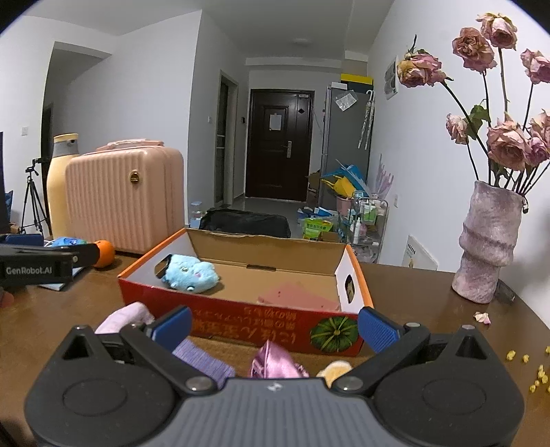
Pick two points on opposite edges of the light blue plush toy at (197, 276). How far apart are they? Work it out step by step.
Actual size ≈ 8.9 cm
Opposite edges: (166, 268), (217, 282)
Size in the image = √((217 − 166)² + (282 − 268)²) = 53 px
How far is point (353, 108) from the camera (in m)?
2.53
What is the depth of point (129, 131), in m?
2.50
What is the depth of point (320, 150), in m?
4.43
